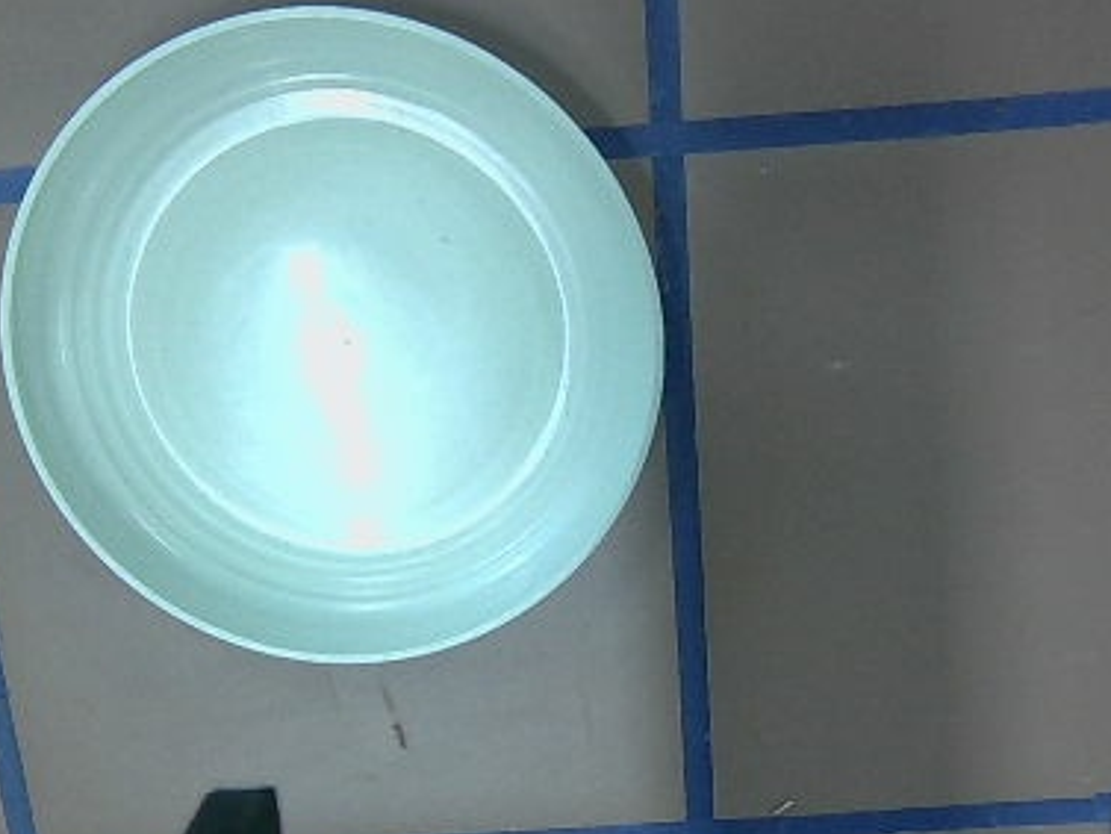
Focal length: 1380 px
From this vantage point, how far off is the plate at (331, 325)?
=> 16.6 inches
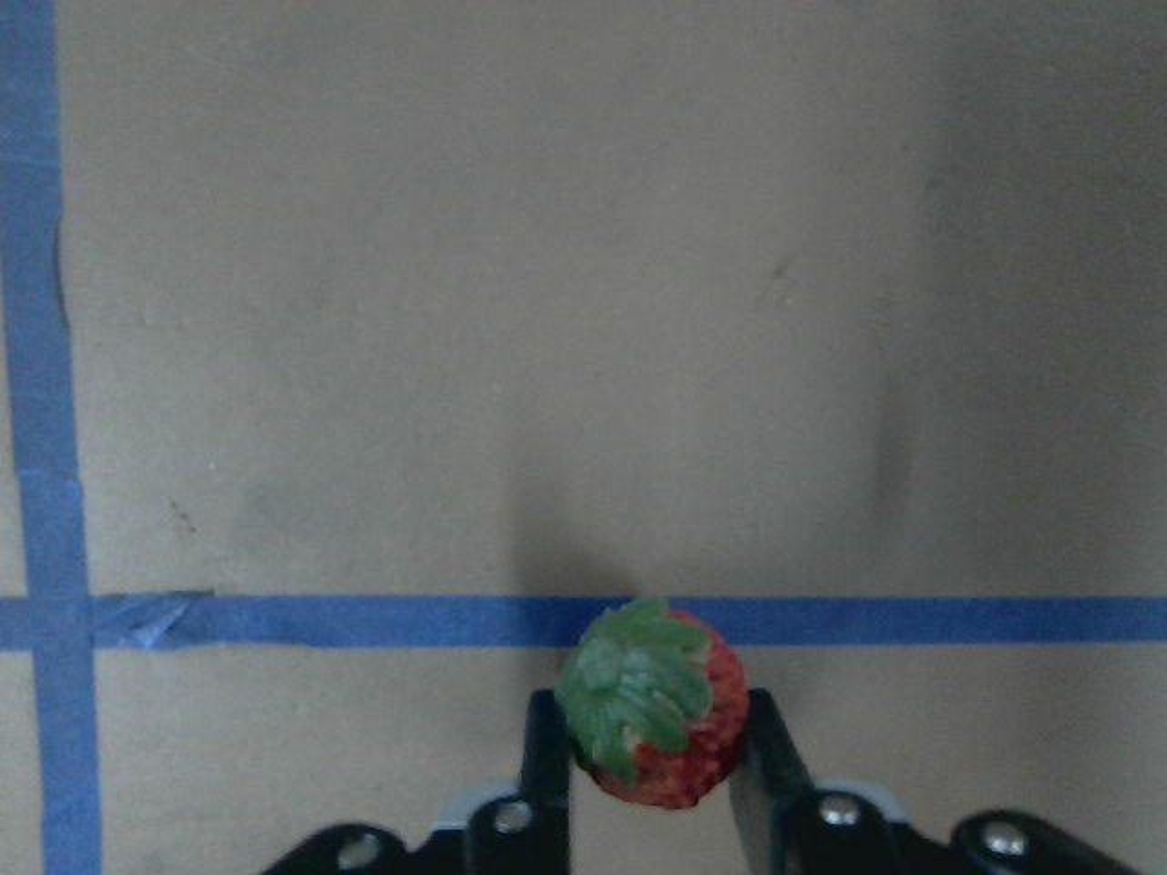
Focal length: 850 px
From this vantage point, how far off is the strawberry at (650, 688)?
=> 5.2 inches
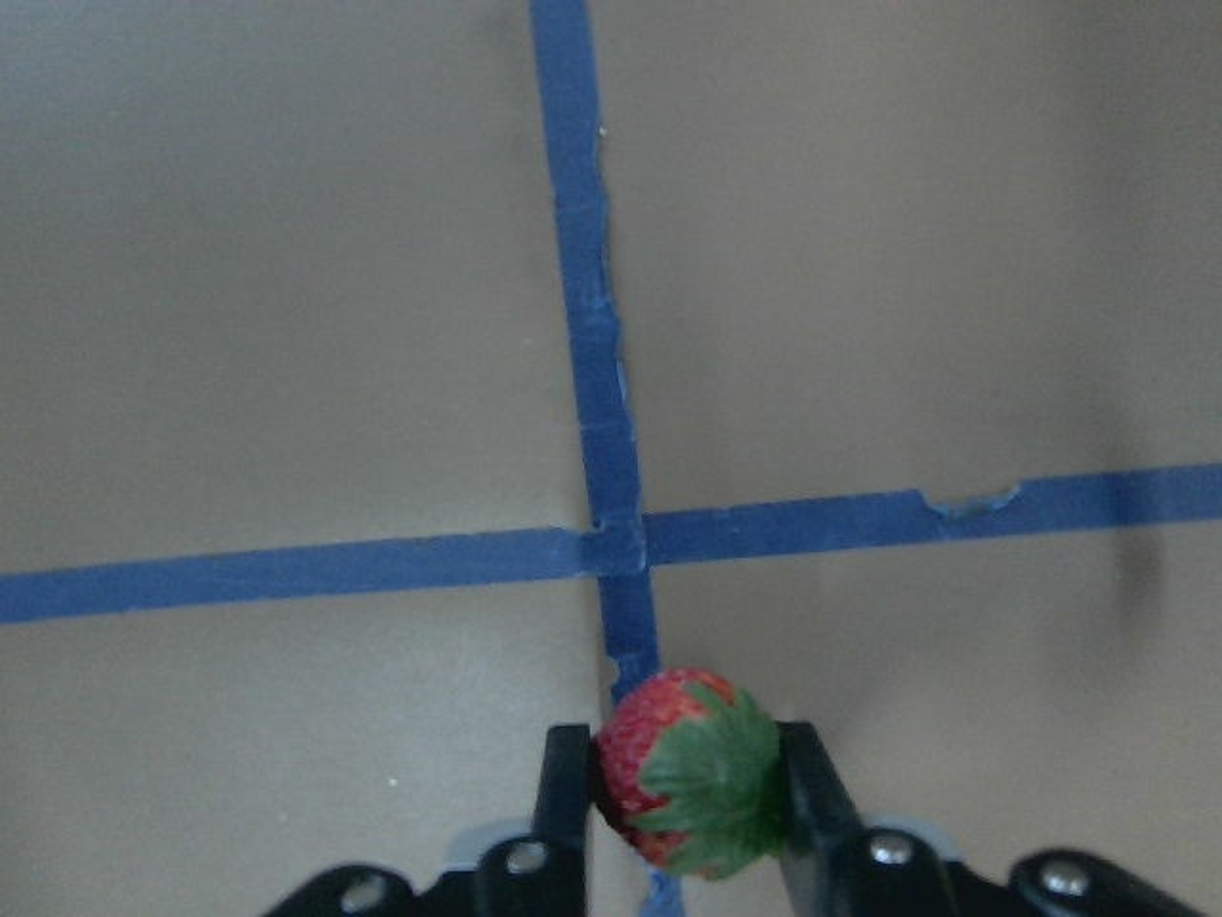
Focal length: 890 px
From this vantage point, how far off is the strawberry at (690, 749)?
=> 5.3 inches
